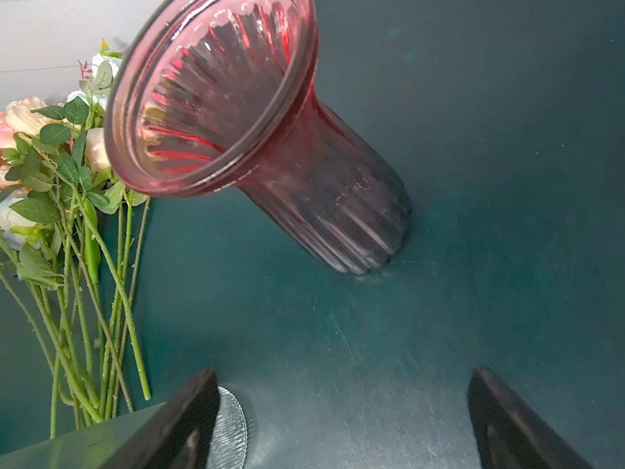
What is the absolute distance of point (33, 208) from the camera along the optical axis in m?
0.45

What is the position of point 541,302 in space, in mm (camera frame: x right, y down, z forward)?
(180, 49, 229)

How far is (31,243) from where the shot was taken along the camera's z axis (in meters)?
0.47

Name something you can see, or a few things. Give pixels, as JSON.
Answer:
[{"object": "ribbed red glass vase", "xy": [269, 135]}]

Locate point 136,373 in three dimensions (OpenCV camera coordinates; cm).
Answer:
(-20.6, 15.2, 39.2)

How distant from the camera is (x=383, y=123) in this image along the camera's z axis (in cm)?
32.9

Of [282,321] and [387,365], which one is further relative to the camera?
[282,321]

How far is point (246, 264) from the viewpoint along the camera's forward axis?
0.36 metres

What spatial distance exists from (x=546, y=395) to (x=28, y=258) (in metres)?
0.60

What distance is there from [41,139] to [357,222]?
49.0 centimetres

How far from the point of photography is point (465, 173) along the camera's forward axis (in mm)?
278

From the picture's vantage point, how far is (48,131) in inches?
17.85

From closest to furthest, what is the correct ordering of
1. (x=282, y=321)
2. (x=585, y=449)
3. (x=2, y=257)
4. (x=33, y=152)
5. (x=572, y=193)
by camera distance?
(x=585, y=449) → (x=572, y=193) → (x=282, y=321) → (x=33, y=152) → (x=2, y=257)

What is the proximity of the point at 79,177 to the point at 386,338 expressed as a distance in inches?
18.38

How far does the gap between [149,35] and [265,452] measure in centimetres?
31.7

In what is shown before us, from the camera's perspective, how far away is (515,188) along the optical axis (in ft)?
0.84

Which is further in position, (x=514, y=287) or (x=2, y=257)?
(x=2, y=257)

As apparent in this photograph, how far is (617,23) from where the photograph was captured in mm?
249
